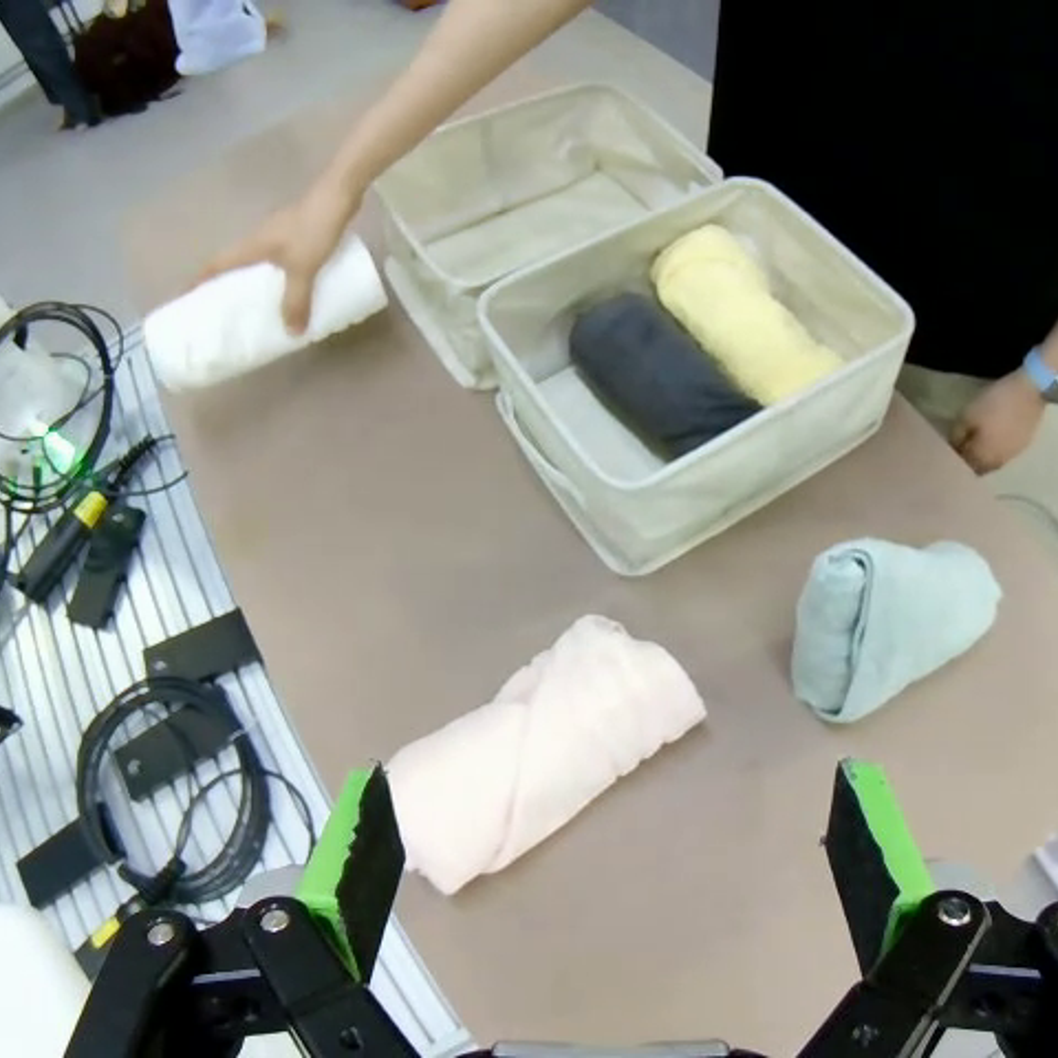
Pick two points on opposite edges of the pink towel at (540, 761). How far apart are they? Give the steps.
Real size ≈ 9.3 cm
Endpoints: (495, 700), (578, 812)
Size in the image = √((578 − 495)² + (812 − 700)²) = 139 px
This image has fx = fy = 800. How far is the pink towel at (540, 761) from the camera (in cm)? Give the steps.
Distance from the camera = focal length × real size / size in the image = 800 × 9.3 / 139 = 53.5 cm
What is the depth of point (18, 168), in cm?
245.3
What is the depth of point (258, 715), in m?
0.733
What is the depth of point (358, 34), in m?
2.556
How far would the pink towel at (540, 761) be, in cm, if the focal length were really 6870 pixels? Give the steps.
Distance from the camera = focal length × real size / size in the image = 6870 × 9.3 / 139 = 459.6 cm
